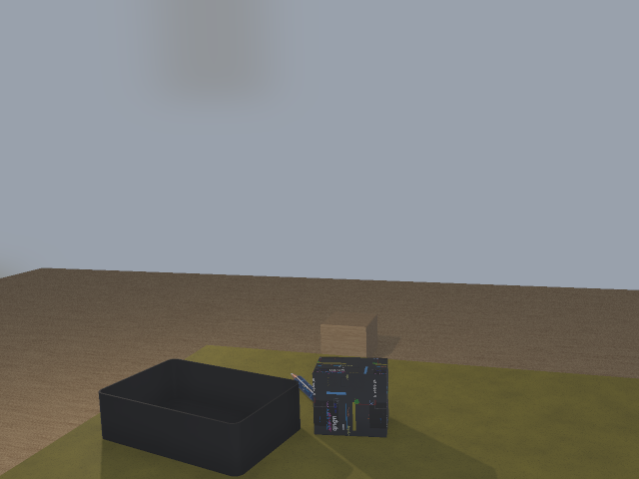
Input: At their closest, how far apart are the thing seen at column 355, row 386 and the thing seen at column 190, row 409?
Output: 24 millimeters
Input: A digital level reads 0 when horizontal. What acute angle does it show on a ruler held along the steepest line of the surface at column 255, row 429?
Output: 90°
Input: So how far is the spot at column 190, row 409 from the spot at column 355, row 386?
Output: 303 millimeters
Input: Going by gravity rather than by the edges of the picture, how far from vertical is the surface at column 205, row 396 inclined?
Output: 0°
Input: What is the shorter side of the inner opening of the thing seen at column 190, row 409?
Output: 165 millimeters
